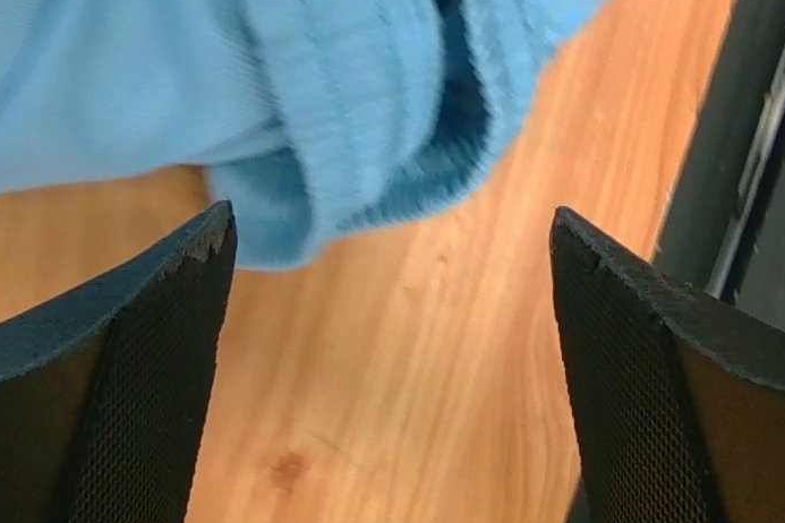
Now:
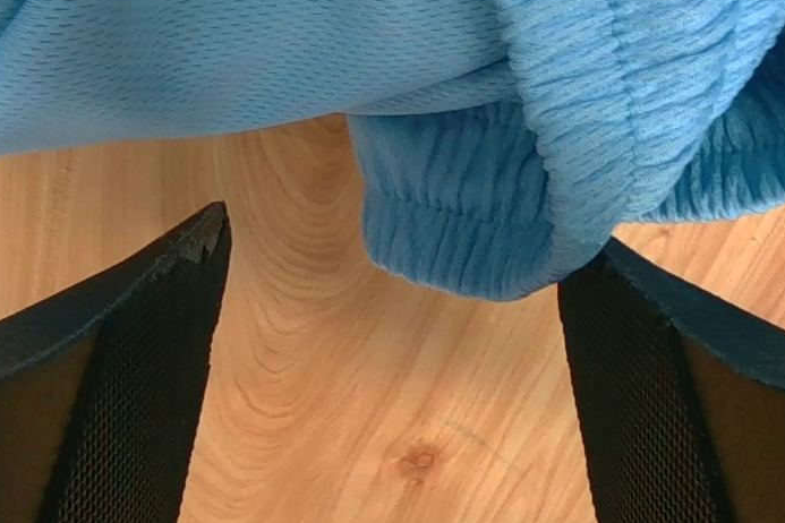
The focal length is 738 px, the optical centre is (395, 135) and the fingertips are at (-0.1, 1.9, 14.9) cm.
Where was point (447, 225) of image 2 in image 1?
[271, 232]
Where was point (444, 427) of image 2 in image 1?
[304, 436]
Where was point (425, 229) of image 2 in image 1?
[258, 228]
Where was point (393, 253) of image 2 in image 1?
[245, 254]
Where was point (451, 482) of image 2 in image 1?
[315, 488]
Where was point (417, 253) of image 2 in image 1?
[254, 245]
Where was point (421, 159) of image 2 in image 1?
[249, 191]
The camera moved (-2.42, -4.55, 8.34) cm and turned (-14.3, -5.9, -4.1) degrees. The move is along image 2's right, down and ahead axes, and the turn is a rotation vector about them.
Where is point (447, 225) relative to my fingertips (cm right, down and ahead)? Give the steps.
Same point in image 1: (271, 232)
Lens distortion: small
With the camera's turn undone = (271, 232) rotated by (14.3, 5.9, 4.1) degrees = (348, 40)
Parallax in y = 40 − 225 = -185 px
Pixels from centre = 40 − 135 = -95 px
Depth = (focal length × move down − pixels from centre × move ahead) / parallax = (738 × (-4.55) − (-95) × 8.34) / (-185) = (-3357.9 − (-792.3)) / (-185) = -2565.6 / (-185) = 13.9 cm
Right of the camera = (x − centre x) × depth / focal length = (447 − 395) × 13.9 / 738 = 1.0 cm
Down from the camera = (y − centre y) × depth / focal length = (225 − 135) × 13.9 / 738 = 1.7 cm
Offset = (right, down, depth) − fingertips = (1.0, 1.7, 13.9) − (-0.1, 1.9, 14.9) = (1.1, -0.2, -1.0) cm
Between the fingers? yes
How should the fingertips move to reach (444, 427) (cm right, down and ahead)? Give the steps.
Same point in image 1: (304, 436)
Lens distortion: small
With the camera's turn undone = (304, 436) rotated by (14.3, 5.9, 4.1) degrees = (371, 232)
Parallax in y = 232 − 427 = -195 px
Pixels from centre = 232 − 135 = 97 px
Depth = (focal length × move down − pixels from centre × move ahead) / parallax = (738 × (-4.55) − 97 × 8.34) / (-195) = (-3357.9 − 808.98) / (-195) = -4166.88 / (-195) = 21.4 cm
Right of the camera = (x − centre x) × depth / focal length = (444 − 395) × 21.4 / 738 = 1.4 cm
Down from the camera = (y − centre y) × depth / focal length = (427 − 135) × 21.4 / 738 = 8.5 cm
Offset = (right, down, depth) − fingertips = (1.4, 8.5, 21.4) − (-0.1, 1.9, 14.9) = (1.5, 6.6, 6.5) cm
Between the fingers? no
